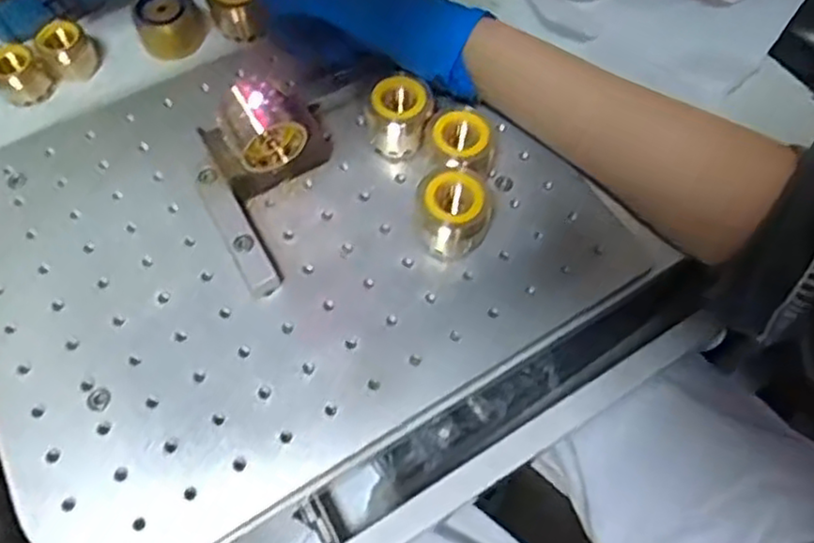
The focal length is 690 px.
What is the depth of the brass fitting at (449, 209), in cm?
38.8
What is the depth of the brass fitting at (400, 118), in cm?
41.7
